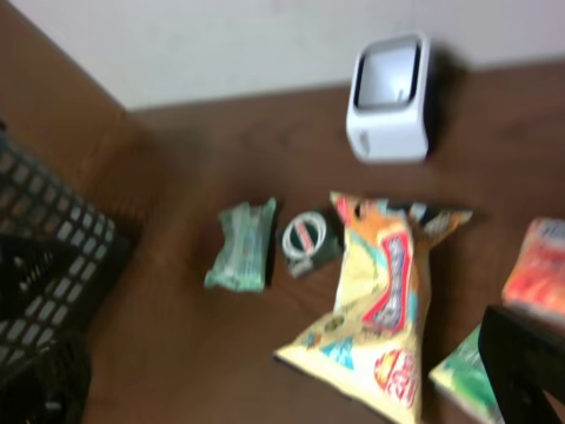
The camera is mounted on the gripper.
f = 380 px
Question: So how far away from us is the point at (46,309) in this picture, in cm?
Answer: ~53.5 centimeters

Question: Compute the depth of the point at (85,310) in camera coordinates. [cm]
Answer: ~58.3 centimeters

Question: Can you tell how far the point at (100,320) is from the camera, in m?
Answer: ~0.582 meters

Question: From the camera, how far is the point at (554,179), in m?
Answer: ~0.353 meters

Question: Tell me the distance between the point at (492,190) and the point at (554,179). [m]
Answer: ~0.051 meters

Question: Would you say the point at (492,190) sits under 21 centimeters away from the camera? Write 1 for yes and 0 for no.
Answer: 0

